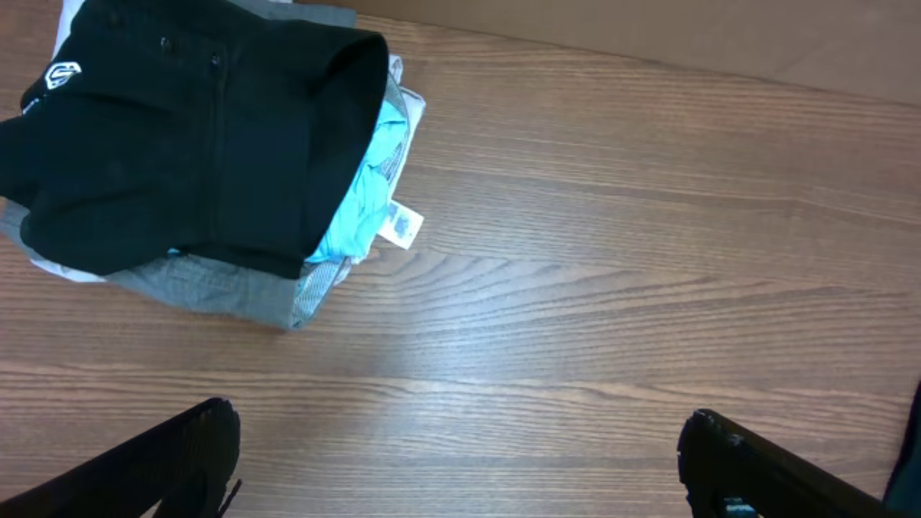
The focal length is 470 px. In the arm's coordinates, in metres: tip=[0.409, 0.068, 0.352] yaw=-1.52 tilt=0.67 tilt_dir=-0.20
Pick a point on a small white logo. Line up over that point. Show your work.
Small white logo: at (61, 74)
Where the gripper would land: (384, 365)
Offset right in the image: about -0.223 m
Offset up in the image: about 0.188 m
Image right, in the arm's axes = (cos(yaw), sin(yaw)) = (cos(-1.52), sin(-1.52)) = (0.051, -0.999)
Image up, in the arm's axes = (-sin(yaw), cos(yaw)) = (0.999, 0.051)
Move = offset right * image right + offset up * image up = -0.223 * (0.051, -0.999) + 0.188 * (0.999, 0.051) = (0.176, 0.232) m
Target = tip + move = (0.409, 0.068) + (0.176, 0.232) = (0.585, 0.300) m
Distance to move = sqrt(0.176^2 + 0.232^2) = 0.291 m
Lined up before moving (within 0.02 m)? 0.291 >= 0.02, so no
